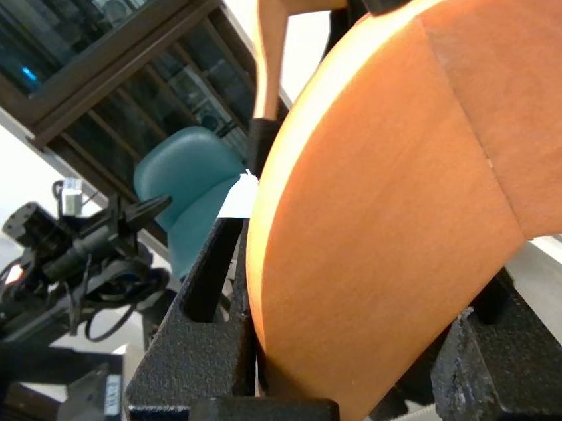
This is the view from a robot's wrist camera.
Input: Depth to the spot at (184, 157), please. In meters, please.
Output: 1.605 m
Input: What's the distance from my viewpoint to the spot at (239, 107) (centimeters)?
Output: 176.8 cm
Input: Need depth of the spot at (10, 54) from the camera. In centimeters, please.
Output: 144.5 cm
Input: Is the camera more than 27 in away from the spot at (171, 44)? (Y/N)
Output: Y
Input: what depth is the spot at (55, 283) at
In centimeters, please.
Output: 65.5 cm
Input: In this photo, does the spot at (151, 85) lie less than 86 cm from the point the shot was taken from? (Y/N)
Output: N
